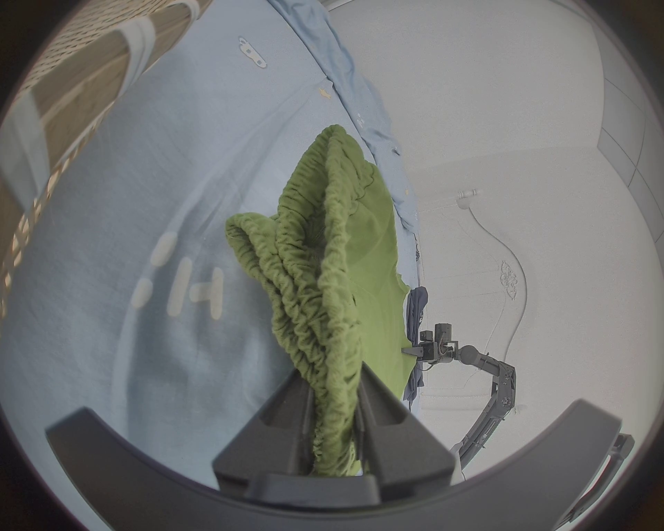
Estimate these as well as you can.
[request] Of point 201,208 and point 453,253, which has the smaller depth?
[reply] point 201,208
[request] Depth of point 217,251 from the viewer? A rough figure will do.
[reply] ~9 centimeters
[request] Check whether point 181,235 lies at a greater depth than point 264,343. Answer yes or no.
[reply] no
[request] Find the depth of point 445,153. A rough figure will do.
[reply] ~132 centimeters
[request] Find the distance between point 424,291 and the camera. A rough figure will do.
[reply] ~72 centimeters
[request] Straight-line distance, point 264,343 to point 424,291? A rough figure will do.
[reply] ~76 centimeters
